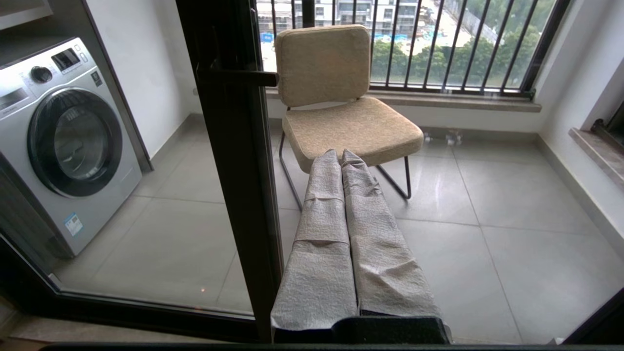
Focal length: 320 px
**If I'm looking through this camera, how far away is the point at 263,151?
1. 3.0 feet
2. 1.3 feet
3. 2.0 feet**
3.

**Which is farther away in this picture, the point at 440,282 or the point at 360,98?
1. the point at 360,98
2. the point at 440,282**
1.

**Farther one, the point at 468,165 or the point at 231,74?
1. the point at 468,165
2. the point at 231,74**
1.

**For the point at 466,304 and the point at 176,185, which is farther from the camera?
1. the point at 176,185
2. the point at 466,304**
1.

